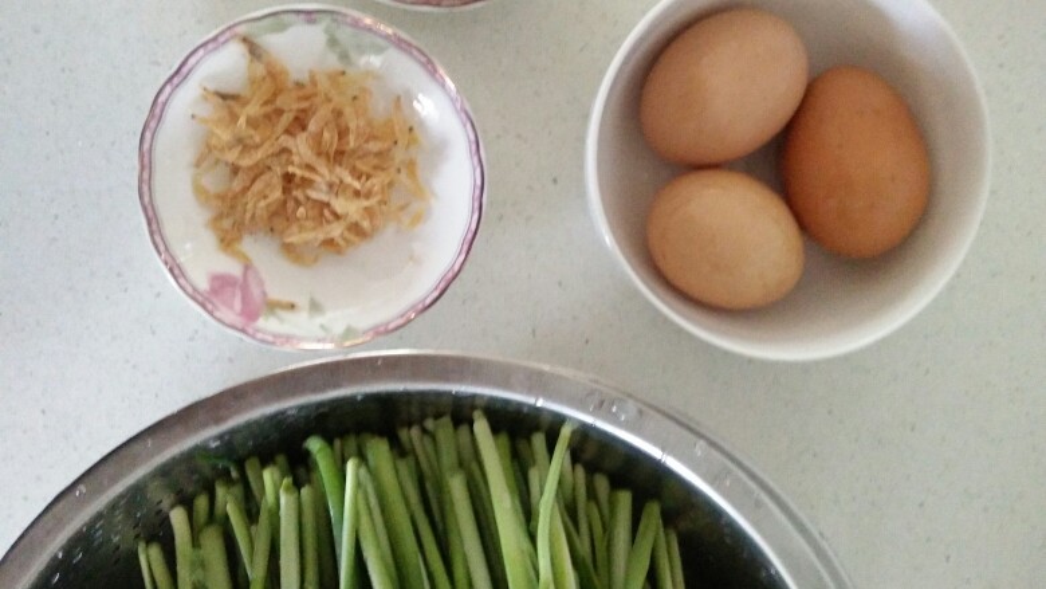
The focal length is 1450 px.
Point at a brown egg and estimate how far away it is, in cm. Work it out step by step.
Location: (854, 164)
Edges: (844, 66), (866, 256)
Apparent size = √((866 − 844)² + (256 − 66)²) = 191 px
Physical size ≈ 5.6 cm
Distance = focal length × physical size / apparent size = 1450 × 5.6 / 191 = 42.5 cm
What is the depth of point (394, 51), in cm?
43.8
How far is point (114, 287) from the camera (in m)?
0.446
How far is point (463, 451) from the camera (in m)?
0.416
